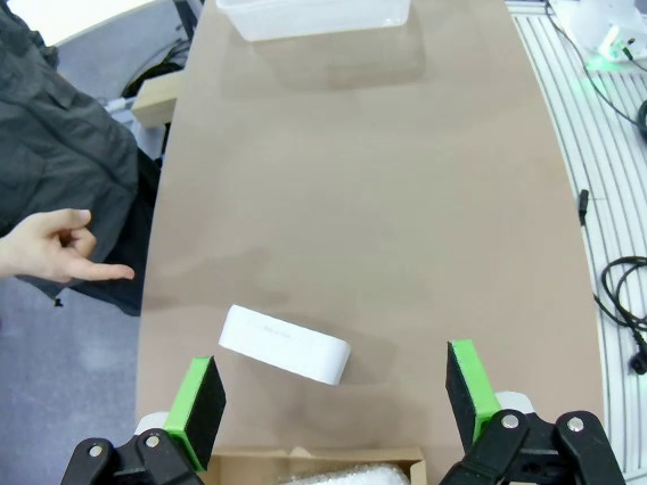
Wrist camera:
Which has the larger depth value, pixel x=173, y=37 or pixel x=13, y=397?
pixel x=173, y=37
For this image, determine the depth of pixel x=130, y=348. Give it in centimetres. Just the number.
154.4
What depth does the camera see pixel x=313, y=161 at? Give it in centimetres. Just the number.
56.9
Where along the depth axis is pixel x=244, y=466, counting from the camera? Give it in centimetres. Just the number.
44.4
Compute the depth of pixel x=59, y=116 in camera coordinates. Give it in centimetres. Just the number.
54.2
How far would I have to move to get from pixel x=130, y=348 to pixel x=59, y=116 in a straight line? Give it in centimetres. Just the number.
124.7
